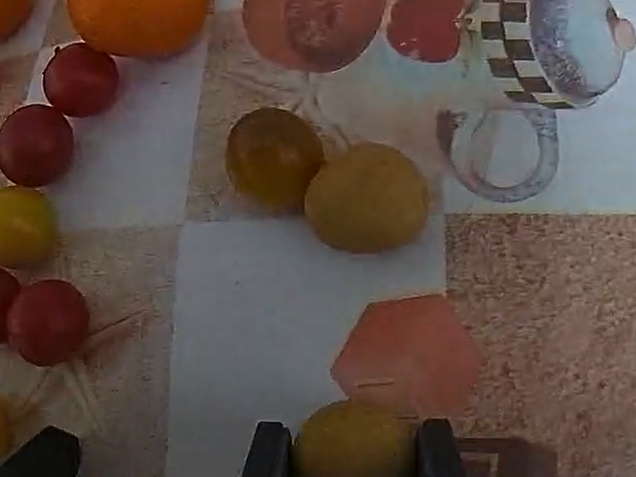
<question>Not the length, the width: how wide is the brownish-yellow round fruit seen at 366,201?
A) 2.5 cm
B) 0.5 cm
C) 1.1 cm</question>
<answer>A</answer>
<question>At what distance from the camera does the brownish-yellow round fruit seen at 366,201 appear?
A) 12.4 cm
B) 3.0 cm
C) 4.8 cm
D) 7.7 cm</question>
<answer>A</answer>
